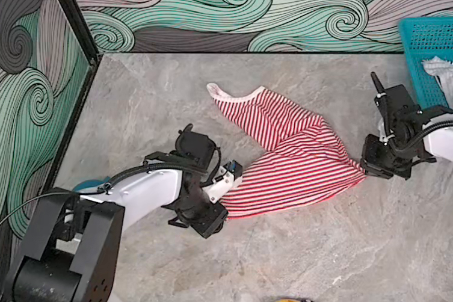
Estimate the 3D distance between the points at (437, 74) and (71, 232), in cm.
95.1
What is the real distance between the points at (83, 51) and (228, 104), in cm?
46.2
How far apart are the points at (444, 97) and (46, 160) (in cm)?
99.7
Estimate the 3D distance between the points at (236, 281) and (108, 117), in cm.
52.8
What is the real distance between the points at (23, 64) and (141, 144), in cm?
31.0
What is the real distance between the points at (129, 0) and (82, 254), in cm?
82.1
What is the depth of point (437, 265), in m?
0.866
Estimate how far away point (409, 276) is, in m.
0.851
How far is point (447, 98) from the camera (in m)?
1.118
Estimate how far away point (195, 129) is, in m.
1.075
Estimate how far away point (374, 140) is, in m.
0.877
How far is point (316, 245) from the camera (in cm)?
89.2
